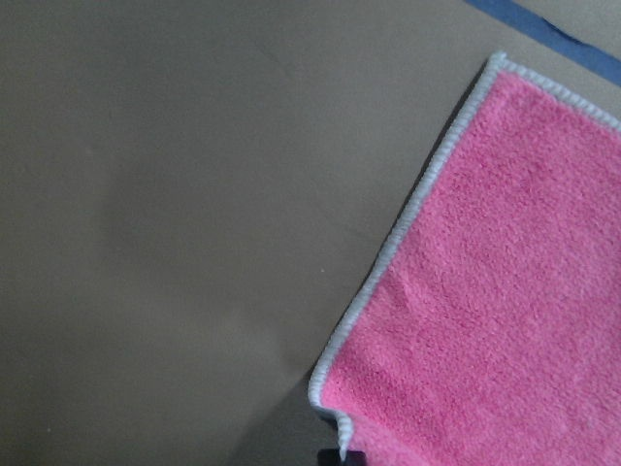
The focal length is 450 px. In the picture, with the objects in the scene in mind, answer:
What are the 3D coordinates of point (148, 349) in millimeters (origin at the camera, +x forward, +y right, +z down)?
(205, -74, 52)

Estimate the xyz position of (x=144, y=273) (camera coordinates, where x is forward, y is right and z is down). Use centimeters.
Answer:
(20.4, -7.5, 1.7)

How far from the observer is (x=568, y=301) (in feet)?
0.658

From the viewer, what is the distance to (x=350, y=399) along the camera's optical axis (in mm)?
202

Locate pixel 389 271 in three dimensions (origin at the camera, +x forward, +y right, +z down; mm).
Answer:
(201, 35, 16)

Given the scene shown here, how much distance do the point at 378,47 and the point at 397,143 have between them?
4.3 centimetres

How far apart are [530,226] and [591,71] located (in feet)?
0.247

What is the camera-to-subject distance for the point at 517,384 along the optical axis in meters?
0.201

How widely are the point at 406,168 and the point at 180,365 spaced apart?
0.443 ft

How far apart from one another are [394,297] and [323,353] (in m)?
0.040

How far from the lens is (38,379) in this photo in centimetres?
20.5

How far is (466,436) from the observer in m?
0.202

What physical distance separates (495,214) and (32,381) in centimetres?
22.2

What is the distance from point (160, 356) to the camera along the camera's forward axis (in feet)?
0.673

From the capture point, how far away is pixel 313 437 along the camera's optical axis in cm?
20.6

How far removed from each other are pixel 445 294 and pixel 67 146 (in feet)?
0.594

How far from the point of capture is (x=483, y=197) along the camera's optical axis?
200mm

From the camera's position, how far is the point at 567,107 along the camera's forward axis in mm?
199
